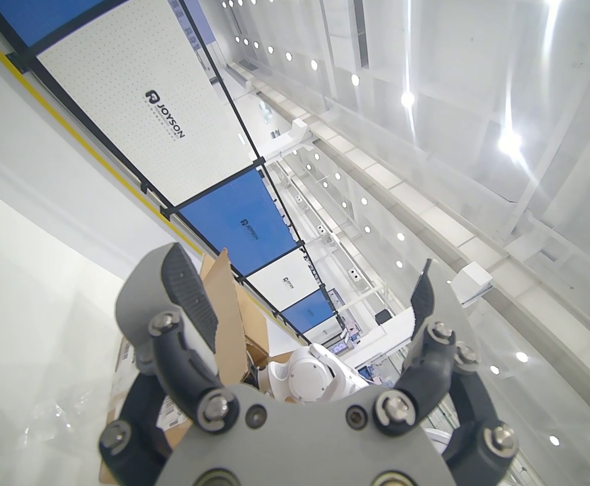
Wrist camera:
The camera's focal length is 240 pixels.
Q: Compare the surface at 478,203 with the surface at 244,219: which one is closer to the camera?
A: the surface at 244,219
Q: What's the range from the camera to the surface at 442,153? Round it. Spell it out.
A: seven hundred fifty-nine centimetres
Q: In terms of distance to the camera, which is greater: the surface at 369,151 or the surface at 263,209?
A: the surface at 369,151
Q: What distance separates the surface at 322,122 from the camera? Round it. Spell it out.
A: one thousand one hundred forty-five centimetres
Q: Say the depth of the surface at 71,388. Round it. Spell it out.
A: thirty-two centimetres
